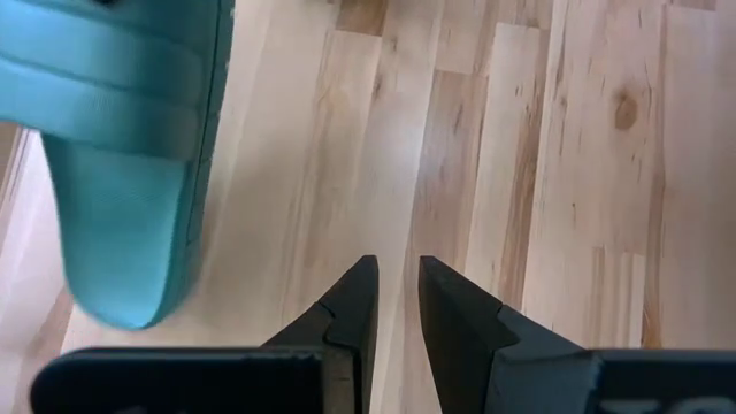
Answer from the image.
**Question:** How far from the camera would you say point x=526, y=100 is (inches)? Leave out the unit.
**Answer:** 11.5

**Question:** Give me the range from the camera to point x=360, y=117. Measure in inches. Leave out the unit.
**Answer:** 11.3

**Question:** Depth reading at point x=720, y=255 (inches)? Leave out the unit.
**Answer:** 11.0

**Question:** How much distance separates the camera from point x=192, y=335 (inches)? Leave out the unit.
**Answer:** 10.2

**Question:** Give me the range from the camera to point x=280, y=306. Measure in inches. Leave out the unit.
**Answer:** 10.4

**Question:** Say the depth of point x=649, y=135. Measure in inches. Leave out the unit.
**Answer:** 11.4

**Question:** Where along the depth axis is point x=607, y=161, counting from the camera (inches)? Leave out the unit.
**Answer:** 11.3

